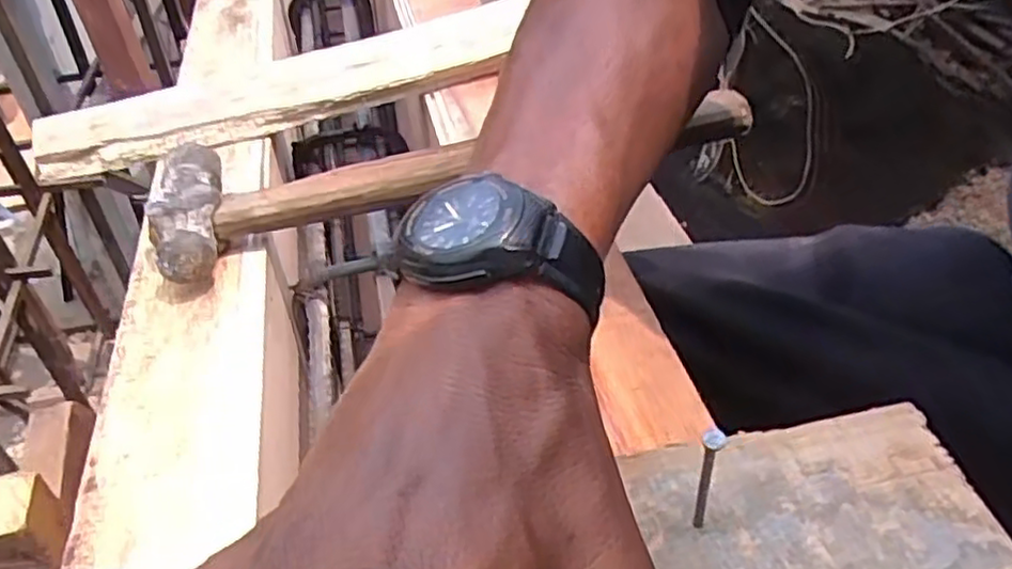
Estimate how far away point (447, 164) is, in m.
0.387
